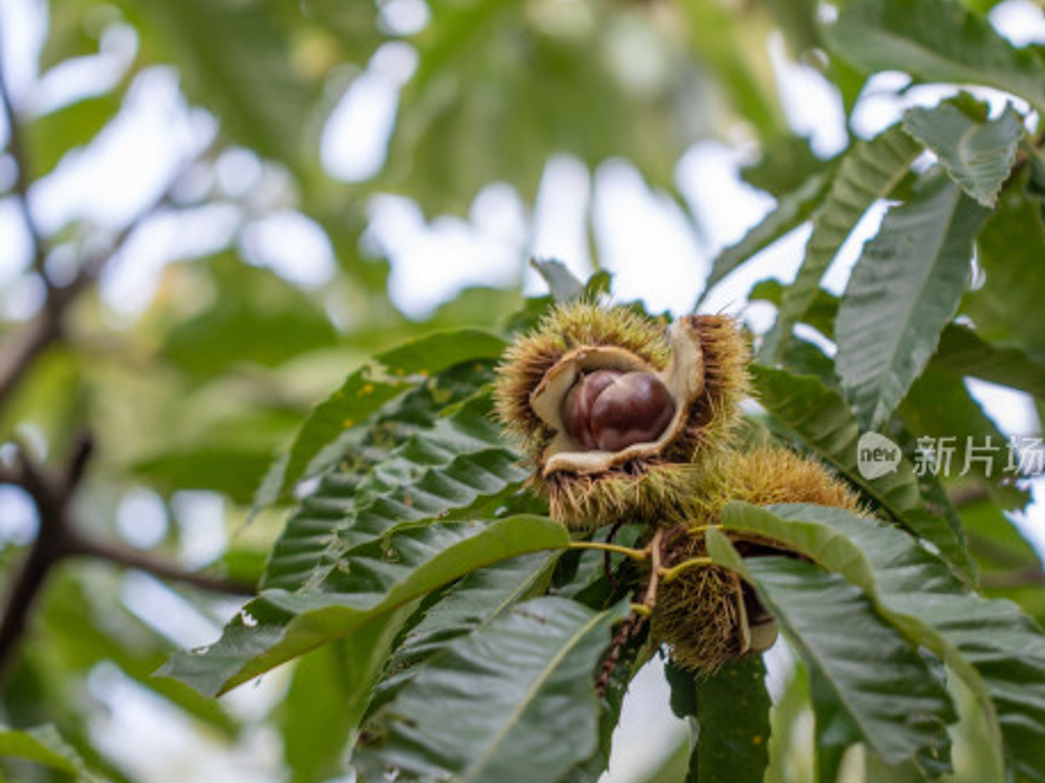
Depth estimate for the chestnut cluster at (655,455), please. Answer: 0.618 meters
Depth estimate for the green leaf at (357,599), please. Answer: 0.573 meters
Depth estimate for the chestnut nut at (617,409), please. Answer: 0.625 meters
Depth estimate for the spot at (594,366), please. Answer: 0.643 meters
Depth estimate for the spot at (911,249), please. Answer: 0.676 meters
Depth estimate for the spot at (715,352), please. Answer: 0.632 meters
